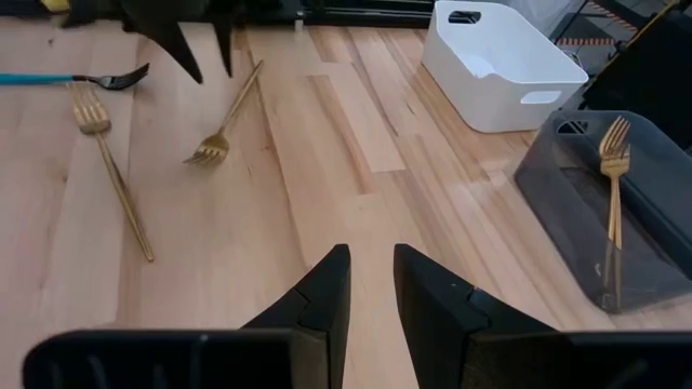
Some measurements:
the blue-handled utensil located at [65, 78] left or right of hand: left
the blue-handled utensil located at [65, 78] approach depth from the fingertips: 294 mm
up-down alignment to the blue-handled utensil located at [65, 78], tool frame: up by 43 mm
